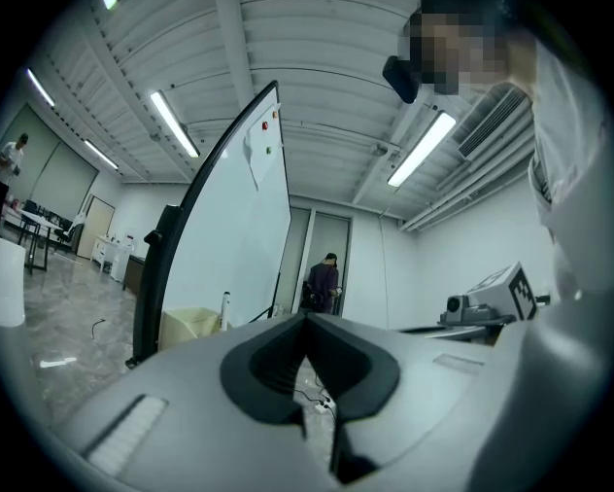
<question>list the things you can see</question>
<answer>A gripper, a whiteboard with a paper and magnets on it, a cream-coloured bin, a box with a black-and-white marker pattern, a small grey device, tables, ceiling lights and a few people.</answer>
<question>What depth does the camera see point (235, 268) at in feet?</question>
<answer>1.4 feet</answer>
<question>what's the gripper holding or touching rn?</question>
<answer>Nothing, it's empty.</answer>
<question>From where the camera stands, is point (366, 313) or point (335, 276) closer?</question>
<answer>point (335, 276)</answer>
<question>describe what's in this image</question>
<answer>A fisheye view past a gripper's dark jaws into a bright white room with a large whiteboard, a person close by at the right with their face pixelated, and other people further back.</answer>
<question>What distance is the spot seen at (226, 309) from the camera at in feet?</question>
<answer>0.9 feet</answer>
